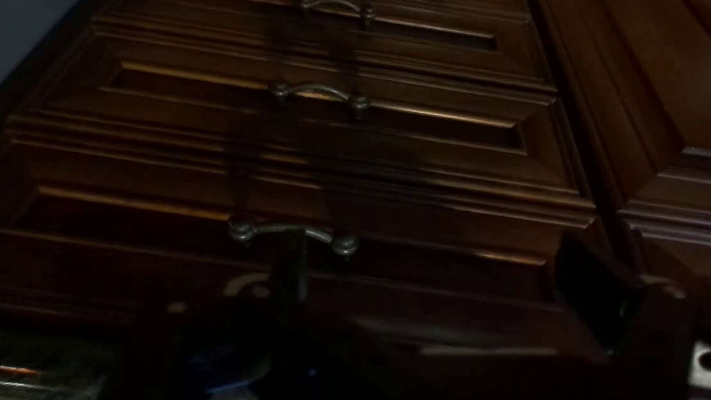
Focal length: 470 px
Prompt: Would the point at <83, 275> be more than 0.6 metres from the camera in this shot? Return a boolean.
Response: False

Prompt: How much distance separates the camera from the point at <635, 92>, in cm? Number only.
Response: 52.0

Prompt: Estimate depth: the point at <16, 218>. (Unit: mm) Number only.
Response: 321

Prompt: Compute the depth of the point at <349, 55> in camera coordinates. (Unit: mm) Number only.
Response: 518

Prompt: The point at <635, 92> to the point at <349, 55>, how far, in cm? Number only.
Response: 31.4

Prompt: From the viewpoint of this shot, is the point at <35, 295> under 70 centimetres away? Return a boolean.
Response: True

